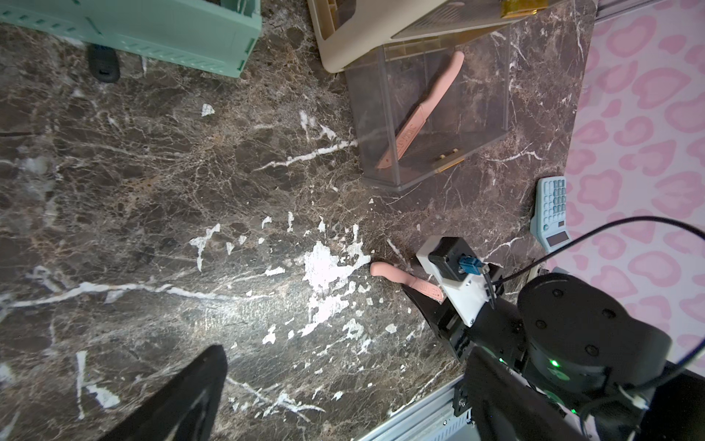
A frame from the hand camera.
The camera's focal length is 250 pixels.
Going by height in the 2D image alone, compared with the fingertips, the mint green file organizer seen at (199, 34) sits higher.
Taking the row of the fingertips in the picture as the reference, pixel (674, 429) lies below it.
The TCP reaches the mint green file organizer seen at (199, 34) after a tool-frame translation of 3 in left, 4 in up and 4 in forward.
